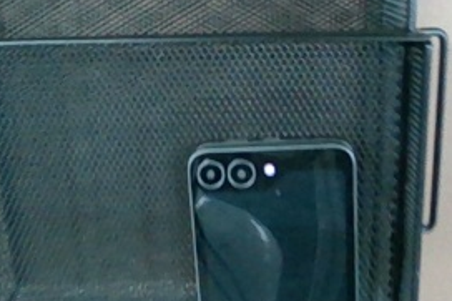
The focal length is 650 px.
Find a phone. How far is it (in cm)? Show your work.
Position in the image: (273, 202)
Endpoints: (195, 233), (356, 227)
Span in pixels = sqrt((356 - 195)^2 + (233 - 227)^2) = 161 px
True span: about 7.1 cm
Depth = focal length * true span / span in pixels = 650 * 7.1 / 161 = 28.7 cm
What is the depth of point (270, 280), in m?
0.287
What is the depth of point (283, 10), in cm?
39.4
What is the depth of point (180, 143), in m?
0.413
